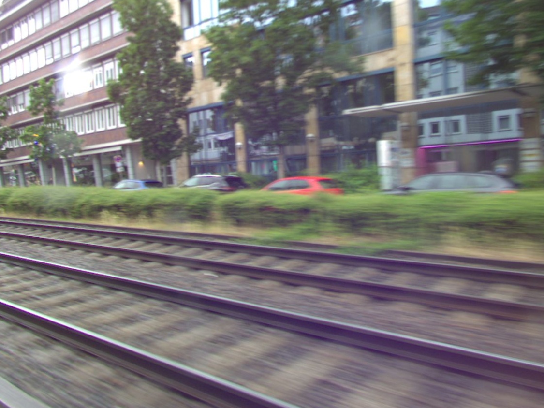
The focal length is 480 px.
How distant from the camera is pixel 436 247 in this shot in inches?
314

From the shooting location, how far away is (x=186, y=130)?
29.7 m

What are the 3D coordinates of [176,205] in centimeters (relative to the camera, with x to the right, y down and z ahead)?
(-254, 3, 1277)

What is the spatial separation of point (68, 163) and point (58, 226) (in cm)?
2766

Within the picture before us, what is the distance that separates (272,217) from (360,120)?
12671 mm

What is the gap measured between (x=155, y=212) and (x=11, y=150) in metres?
37.1

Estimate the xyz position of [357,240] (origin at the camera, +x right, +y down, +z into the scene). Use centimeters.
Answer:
(157, 65, 898)

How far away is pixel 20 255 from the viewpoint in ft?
31.1

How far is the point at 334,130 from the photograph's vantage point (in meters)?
23.1

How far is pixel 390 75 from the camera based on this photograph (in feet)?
79.2

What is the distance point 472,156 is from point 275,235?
20.2 m

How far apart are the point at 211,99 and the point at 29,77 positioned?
2438cm

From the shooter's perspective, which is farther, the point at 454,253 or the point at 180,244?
the point at 180,244

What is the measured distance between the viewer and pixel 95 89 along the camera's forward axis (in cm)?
3591

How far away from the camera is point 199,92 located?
93.6ft

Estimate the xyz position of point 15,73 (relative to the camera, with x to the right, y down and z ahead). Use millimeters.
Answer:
(-24484, -12124, 44744)

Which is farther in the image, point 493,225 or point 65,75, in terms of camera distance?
point 65,75

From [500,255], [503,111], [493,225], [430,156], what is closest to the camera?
[500,255]

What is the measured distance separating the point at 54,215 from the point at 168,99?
1050 centimetres

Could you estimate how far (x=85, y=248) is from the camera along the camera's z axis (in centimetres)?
999

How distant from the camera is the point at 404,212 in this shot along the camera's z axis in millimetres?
8736

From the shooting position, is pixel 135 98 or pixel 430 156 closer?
pixel 430 156

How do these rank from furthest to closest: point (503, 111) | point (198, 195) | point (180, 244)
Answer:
point (503, 111), point (198, 195), point (180, 244)
